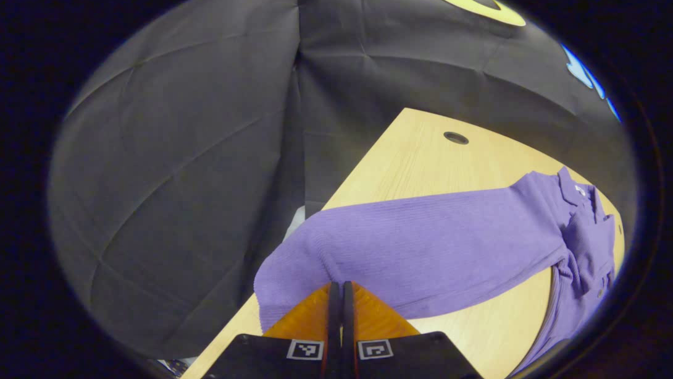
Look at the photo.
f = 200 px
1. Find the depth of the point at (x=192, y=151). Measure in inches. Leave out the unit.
17.3
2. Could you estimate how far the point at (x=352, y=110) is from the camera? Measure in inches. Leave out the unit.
28.4
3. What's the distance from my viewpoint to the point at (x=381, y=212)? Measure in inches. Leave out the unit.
8.5
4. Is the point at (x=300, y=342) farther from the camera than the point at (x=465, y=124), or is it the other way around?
point at (x=465, y=124)
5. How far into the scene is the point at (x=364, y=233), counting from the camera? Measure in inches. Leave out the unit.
7.6
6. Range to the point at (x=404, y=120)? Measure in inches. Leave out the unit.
18.5
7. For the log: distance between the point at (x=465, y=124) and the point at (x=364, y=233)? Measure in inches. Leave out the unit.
20.8
